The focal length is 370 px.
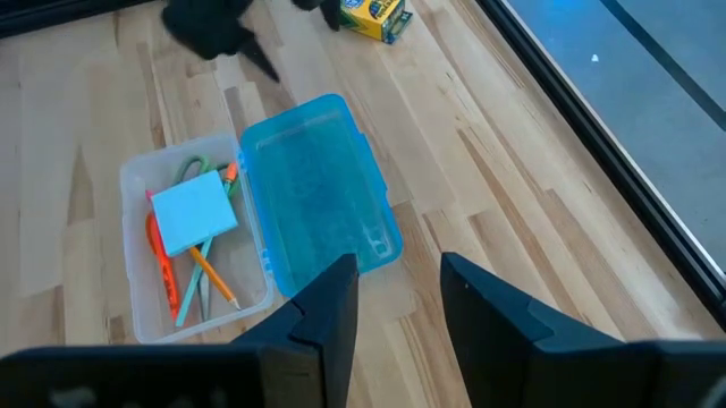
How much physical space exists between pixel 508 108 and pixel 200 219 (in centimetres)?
41.1

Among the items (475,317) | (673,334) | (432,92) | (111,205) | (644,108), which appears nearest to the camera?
(475,317)

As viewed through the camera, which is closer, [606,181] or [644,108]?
[606,181]

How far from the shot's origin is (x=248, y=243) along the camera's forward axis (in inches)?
16.41

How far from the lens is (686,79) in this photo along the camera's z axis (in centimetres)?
178.7

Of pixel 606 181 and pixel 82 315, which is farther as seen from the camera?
pixel 606 181

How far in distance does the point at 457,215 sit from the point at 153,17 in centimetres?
56.7

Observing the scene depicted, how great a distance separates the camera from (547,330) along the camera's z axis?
0.062 metres

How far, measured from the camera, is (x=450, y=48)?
54.8 centimetres

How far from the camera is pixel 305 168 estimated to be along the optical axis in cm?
45.7

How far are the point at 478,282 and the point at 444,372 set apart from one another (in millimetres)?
316

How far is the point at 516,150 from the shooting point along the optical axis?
18.46 inches

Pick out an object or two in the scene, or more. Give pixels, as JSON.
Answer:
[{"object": "crayon box", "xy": [371, 14]}]

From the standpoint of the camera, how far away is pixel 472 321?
0.267 feet

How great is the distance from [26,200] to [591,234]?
26.53 inches

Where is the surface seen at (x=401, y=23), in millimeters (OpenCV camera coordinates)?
(47, -281, 563)

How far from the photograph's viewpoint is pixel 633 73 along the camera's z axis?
1.809m

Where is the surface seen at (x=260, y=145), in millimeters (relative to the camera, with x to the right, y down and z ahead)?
(-138, -76, 463)
